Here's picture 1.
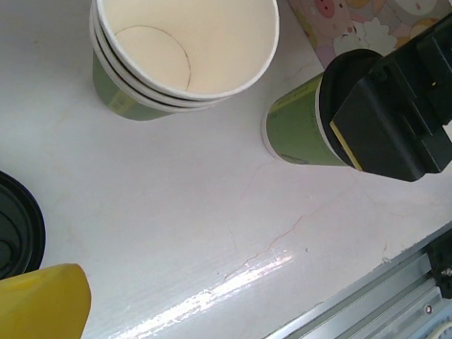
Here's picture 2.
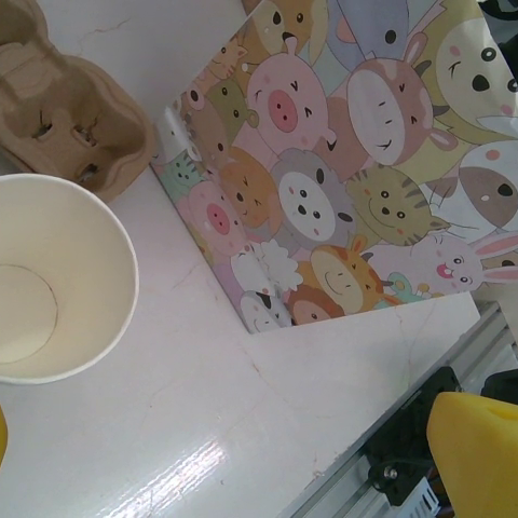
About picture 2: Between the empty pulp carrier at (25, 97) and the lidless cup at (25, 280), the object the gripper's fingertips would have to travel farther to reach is the empty pulp carrier.
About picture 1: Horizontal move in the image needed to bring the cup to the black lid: left.
